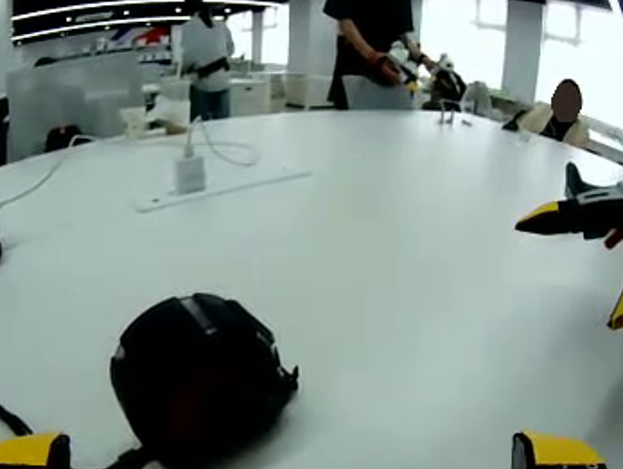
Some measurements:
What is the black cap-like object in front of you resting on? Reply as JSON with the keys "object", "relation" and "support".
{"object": "black cap-like object", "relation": "on", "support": "white table"}

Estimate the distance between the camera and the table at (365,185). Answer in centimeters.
63.2cm

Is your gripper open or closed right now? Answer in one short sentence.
My gripper is open, with its two yellow-tipped fingers spread wide apart.

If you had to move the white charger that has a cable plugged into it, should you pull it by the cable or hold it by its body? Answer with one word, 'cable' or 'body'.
Body

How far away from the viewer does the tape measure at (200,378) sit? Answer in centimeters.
15.3cm

